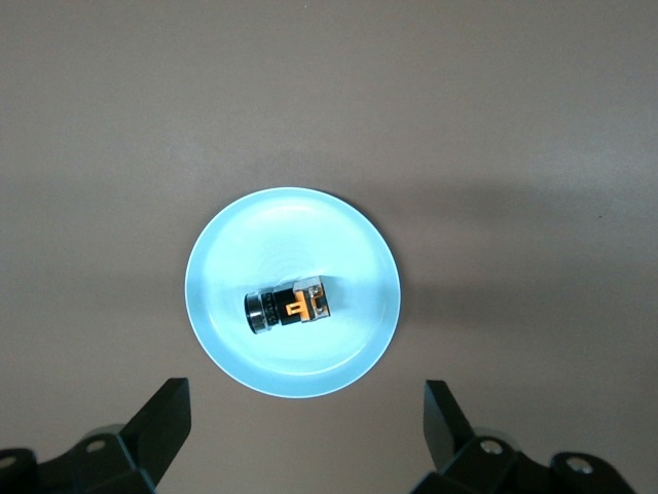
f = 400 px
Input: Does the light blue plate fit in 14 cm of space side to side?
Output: nope
